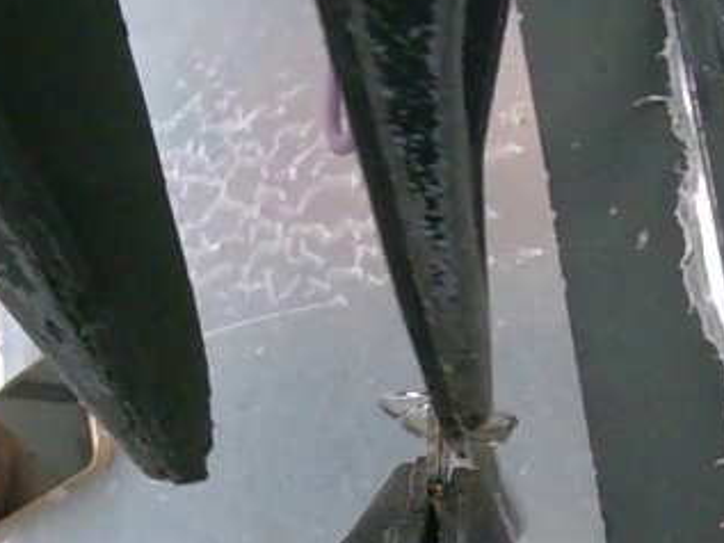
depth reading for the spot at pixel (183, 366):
10.4 centimeters
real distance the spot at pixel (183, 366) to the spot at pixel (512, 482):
24.7 centimeters
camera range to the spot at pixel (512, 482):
33.3 centimeters
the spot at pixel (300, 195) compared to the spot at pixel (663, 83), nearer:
the spot at pixel (663, 83)
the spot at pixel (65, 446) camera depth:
52.0 centimeters
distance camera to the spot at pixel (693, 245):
30.0 centimeters
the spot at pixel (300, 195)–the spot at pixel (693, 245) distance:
18.8 centimeters
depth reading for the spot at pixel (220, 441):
44.9 centimeters
